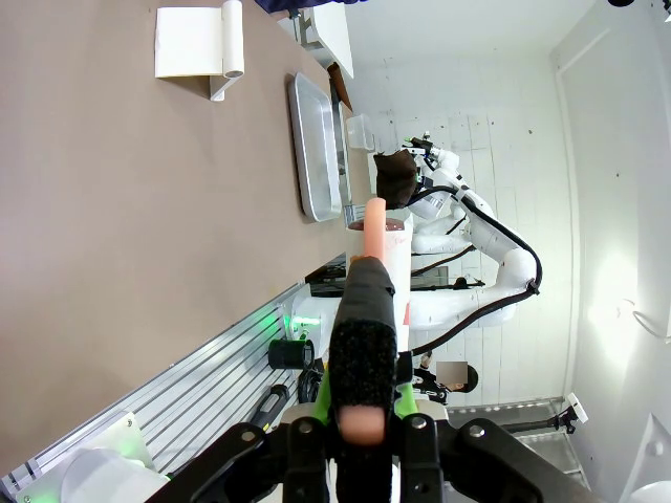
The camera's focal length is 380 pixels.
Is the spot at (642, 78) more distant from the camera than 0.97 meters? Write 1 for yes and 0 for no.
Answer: 1
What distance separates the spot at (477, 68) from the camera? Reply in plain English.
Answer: Measured from the camera, the spot at (477, 68) is 3.51 meters away.
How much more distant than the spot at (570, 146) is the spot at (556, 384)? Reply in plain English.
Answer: In this image, the spot at (556, 384) is behind the spot at (570, 146) by roughly 0.65 meters.
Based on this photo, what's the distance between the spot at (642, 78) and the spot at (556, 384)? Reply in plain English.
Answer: A string stretched from the spot at (642, 78) to the spot at (556, 384) would measure 3.58 meters.
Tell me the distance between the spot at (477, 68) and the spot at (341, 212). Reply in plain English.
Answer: The actual distance between the spot at (477, 68) and the spot at (341, 212) is close to 3.33 meters.
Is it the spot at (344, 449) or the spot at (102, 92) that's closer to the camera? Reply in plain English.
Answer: Of the spot at (344, 449) and the spot at (102, 92), the shallower in depth is the spot at (344, 449).
